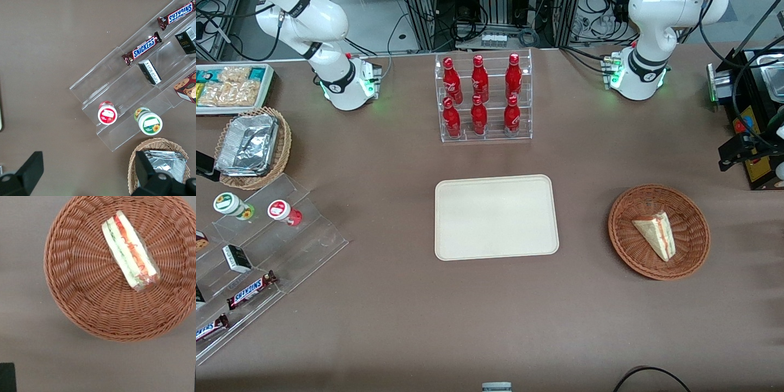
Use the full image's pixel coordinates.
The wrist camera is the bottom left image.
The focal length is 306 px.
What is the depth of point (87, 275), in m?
0.588
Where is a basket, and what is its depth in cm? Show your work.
Location: (74, 275)
Opposite edges: (58, 305), (195, 214)
Size in the image = √((195 − 58)² + (305 − 214)²) = 164 px
Actual size ≈ 29.2 cm
Distance from the camera = focal length × actual size / size in the image = 306 × 29.2 / 164 = 54.5 cm
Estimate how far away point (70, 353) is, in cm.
62.7
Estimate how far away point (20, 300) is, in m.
0.610
